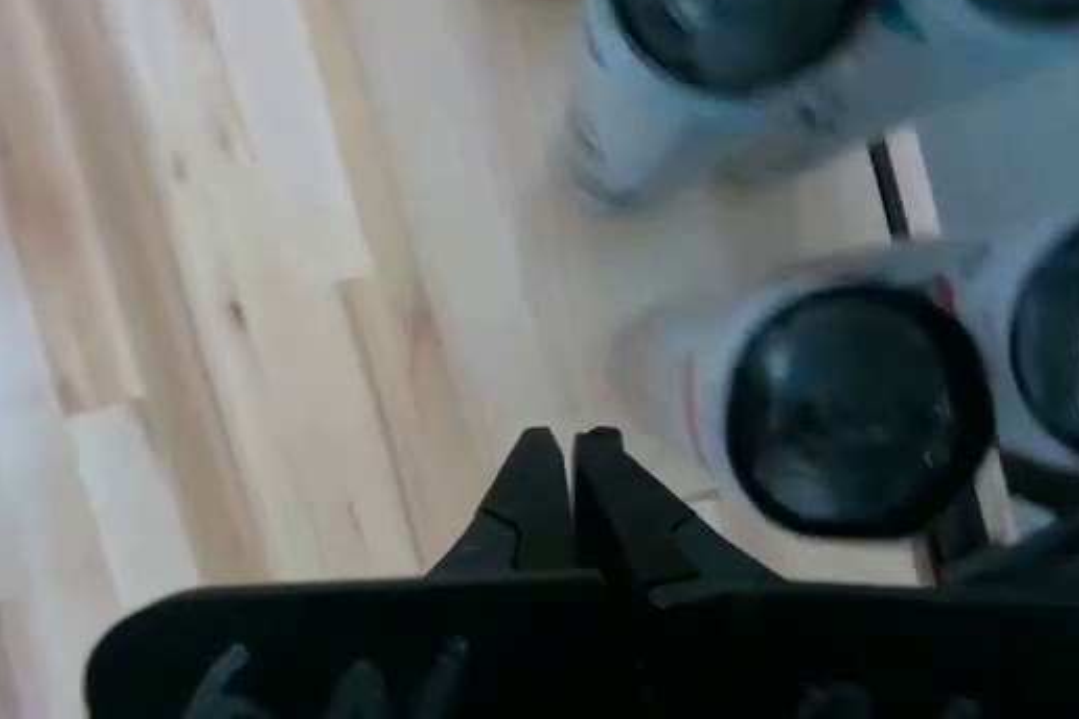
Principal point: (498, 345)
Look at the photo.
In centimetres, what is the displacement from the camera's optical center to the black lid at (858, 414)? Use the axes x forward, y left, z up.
[13.2, -6.9, -1.3]
